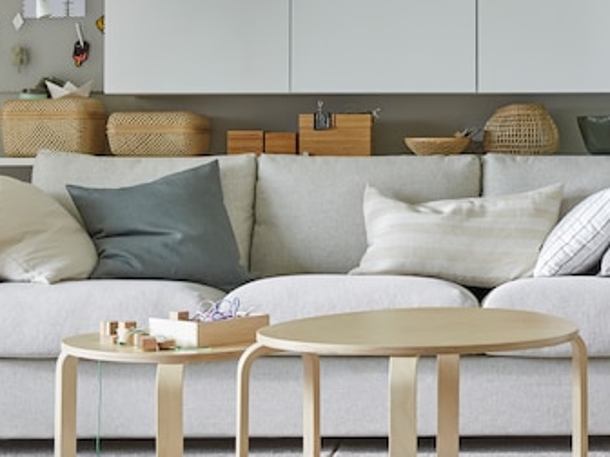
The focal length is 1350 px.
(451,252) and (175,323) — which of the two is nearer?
(175,323)

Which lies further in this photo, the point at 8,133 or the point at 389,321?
the point at 8,133

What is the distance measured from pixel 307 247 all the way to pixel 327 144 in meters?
0.57

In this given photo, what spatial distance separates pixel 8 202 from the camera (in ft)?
13.2

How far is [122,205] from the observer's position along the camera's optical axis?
4.25 metres

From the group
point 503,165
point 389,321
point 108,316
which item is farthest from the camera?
point 503,165

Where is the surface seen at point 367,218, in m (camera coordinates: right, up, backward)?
(0.20, 0.03, -4.35)

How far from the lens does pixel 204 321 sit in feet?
9.60

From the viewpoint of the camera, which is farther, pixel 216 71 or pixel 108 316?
pixel 216 71

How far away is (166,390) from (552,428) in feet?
4.37

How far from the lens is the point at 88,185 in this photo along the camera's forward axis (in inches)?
176

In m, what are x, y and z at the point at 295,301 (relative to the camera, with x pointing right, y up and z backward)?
(-0.03, -0.20, -3.75)

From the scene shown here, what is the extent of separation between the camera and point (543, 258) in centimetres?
399

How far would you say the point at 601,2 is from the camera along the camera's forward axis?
4831mm

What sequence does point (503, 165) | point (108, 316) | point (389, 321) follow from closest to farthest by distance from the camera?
1. point (389, 321)
2. point (108, 316)
3. point (503, 165)

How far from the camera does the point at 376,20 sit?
15.9 ft

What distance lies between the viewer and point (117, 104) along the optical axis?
523 centimetres

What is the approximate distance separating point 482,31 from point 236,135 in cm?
95

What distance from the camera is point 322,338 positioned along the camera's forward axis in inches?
103

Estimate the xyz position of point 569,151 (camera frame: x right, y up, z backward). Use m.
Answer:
(1.01, 0.29, -5.21)

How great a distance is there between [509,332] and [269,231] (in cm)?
188

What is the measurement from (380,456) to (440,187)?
110 cm

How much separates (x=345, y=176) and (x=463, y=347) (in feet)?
6.71
